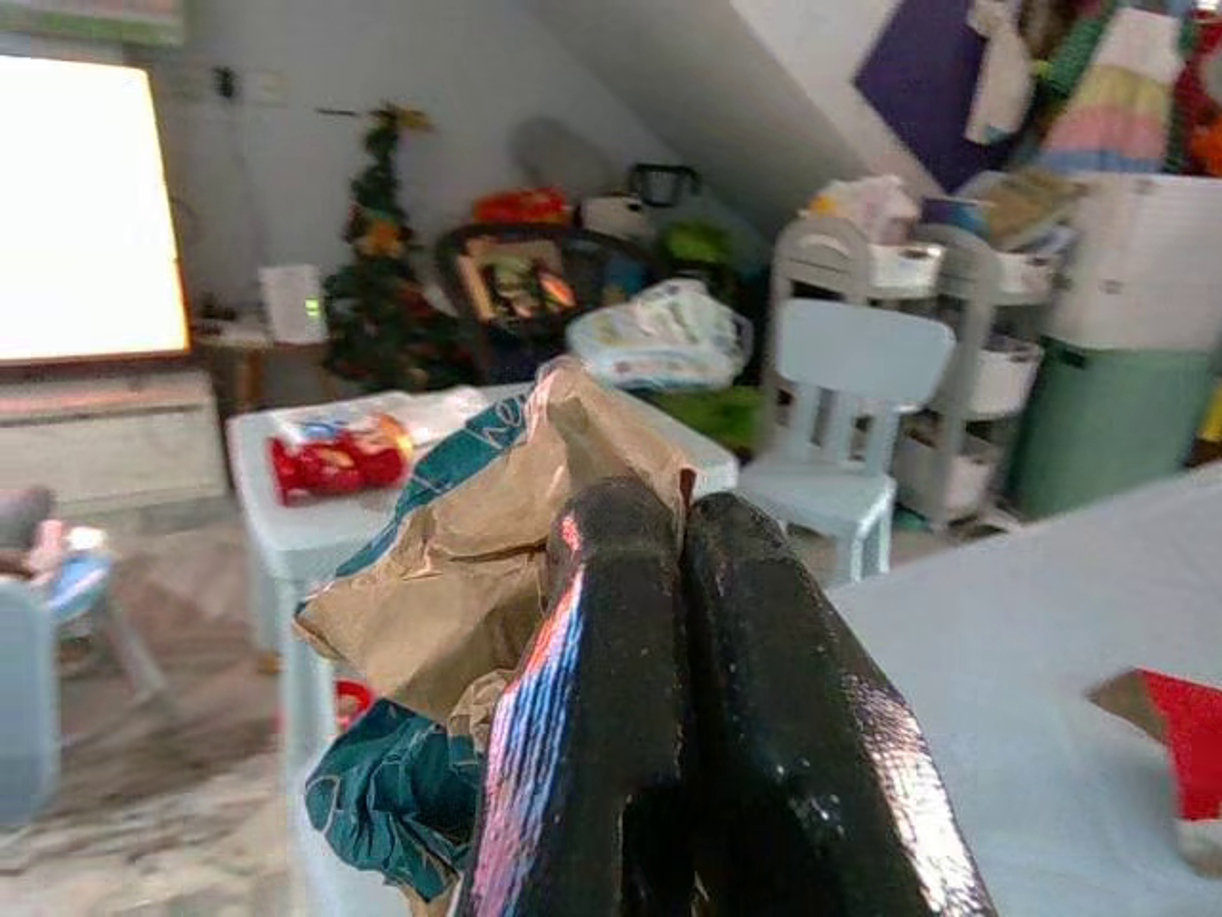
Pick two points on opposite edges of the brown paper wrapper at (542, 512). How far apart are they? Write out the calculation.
Actual size ≈ 5.5 cm
Opposite edges: (369, 683), (644, 412)
Size in pixels = √((644 - 369)² + (683 - 412)²) = 386 px
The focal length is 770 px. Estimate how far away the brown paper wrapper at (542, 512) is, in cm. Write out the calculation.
Distance = focal length · actual size / size in pixels = 770 · 5.5 / 386 = 11.0 cm
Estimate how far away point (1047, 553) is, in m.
0.463
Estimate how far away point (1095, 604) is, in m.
0.411
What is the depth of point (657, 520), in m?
0.081
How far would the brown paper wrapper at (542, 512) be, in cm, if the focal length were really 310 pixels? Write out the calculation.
Distance = focal length · actual size / size in pixels = 310 · 5.5 / 386 = 4.4 cm
